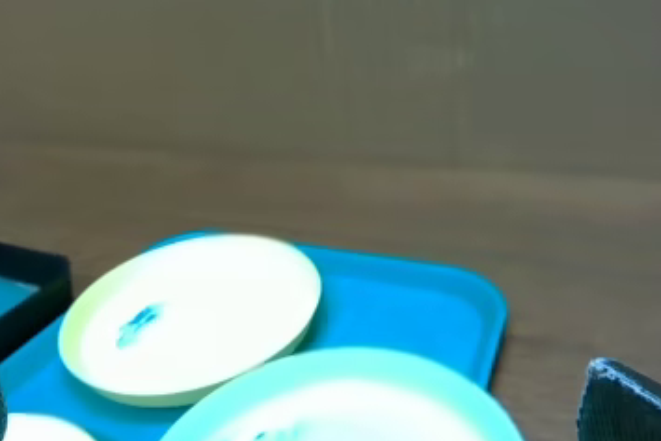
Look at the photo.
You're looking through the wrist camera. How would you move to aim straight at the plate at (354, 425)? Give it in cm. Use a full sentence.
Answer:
The sideways and vertical offset from the gripper's axis to the plate at (354, 425) is 3.4 cm right and 18.7 cm down.
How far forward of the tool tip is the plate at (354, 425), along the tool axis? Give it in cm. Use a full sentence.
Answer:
Projected onto the approach axis, the distance from the fingertips to the plate at (354, 425) comes to 16.5 cm.
